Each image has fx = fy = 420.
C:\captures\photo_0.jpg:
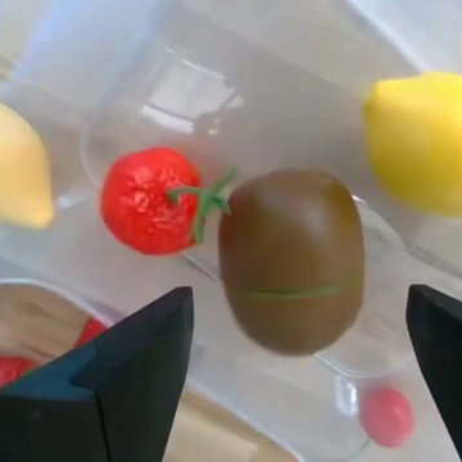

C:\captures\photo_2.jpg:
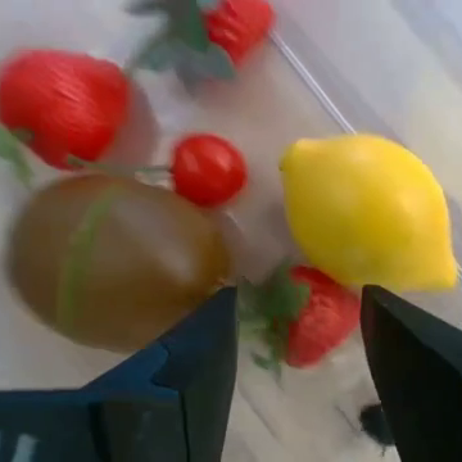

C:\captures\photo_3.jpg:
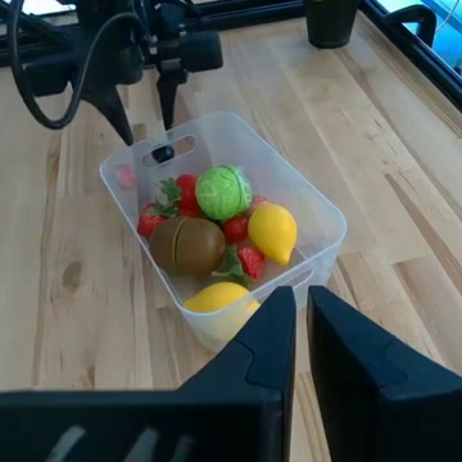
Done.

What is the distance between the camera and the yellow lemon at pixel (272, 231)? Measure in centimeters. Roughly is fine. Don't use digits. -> Thirty-three centimetres
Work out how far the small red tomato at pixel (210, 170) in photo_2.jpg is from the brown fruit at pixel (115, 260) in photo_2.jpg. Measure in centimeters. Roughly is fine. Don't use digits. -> Four centimetres
